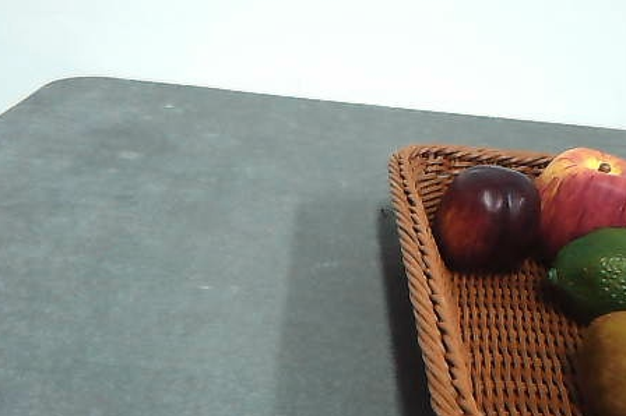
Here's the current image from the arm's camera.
Q1. Which side should I shove the red apple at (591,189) from, right or left, so it slides out of the frame across the closer side edge?
A1. left

Q2. After a left-right flip of the image, is the dark purple fruit at (485,224) to the left or right of the red apple?
A2. right

Q3. If the green fruit at (614,268) were pushed toward the right edge of the photo, would it get horizontally farther from the dark purple fruit at (485,224)?
A3. yes

Q4. If the camera rolled a half turn around its lens axis, which side of the image would the green fruit at (614,268) be on, right or left?
A4. left

